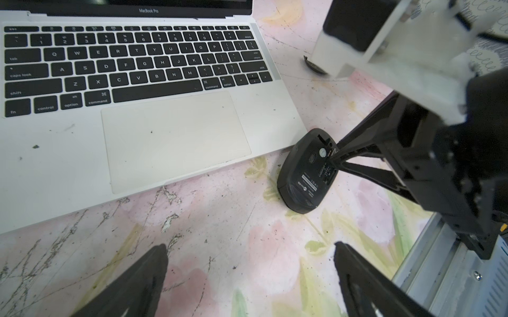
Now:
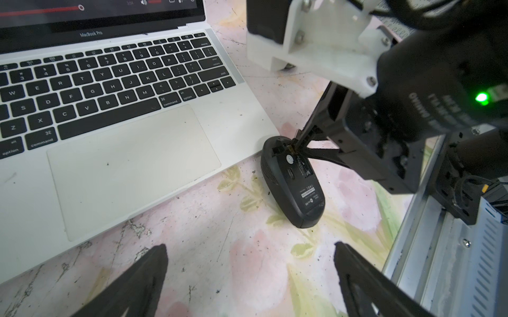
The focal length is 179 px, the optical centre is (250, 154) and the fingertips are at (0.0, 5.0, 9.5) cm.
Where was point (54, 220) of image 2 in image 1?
[101, 172]
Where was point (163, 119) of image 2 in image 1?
[203, 100]
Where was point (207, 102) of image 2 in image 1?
[244, 92]
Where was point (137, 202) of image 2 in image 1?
[172, 172]
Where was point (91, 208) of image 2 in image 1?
[133, 168]
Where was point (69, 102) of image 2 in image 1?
[123, 70]
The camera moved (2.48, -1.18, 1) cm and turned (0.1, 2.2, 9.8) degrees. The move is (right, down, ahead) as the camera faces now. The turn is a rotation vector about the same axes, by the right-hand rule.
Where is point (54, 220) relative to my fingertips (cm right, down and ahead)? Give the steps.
Match in image 1: (101, 172)
Lens distortion: small
With the camera's turn undone = (101, 172) rotated by (-0.1, -2.2, -9.8) degrees = (94, 199)
Shift in x = 94 − 54 = 40 px
Pixels from centre = 94 − 250 = -156 px
Depth = (focal length × move right − pixels from centre × move ahead) ÷ shift = (179 × 2.48 − (-156) × 1) ÷ 40 = (443.92 − (-156)) ÷ 40 = 599.92 ÷ 40 = 15.0 cm
Right of the camera ≈ -16.6 cm
Down from the camera ≈ 5.2 cm
From the fingertips = (right, down, depth) − fingertips = (-16.6, 5.2, 15.0) − (0.0, 5.0, 9.5) = (-16.6, 0.2, 5.5) cm
Would closing now pinch that exact spot? no
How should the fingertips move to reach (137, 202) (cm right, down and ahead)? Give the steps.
Match in image 1: (172, 172)
Lens distortion: small
With the camera's turn undone = (172, 172) rotated by (-0.1, -2.2, -9.8) degrees = (168, 186)
Shift in x = 168 − 137 = 31 px
Pixels from centre = 168 − 250 = -82 px
Depth = (focal length × move right − pixels from centre × move ahead) ÷ shift = (179 × 2.48 − (-82) × 1) ÷ 31 = (443.92 − (-82)) ÷ 31 = 525.92 ÷ 31 = 17.0 cm
Right of the camera ≈ -10.8 cm
Down from the camera ≈ 4.3 cm
From the fingertips = (right, down, depth) − fingertips = (-10.8, 4.3, 17.0) − (0.0, 5.0, 9.5) = (-10.8, -0.7, 7.5) cm
Would closing now pinch that exact spot? no
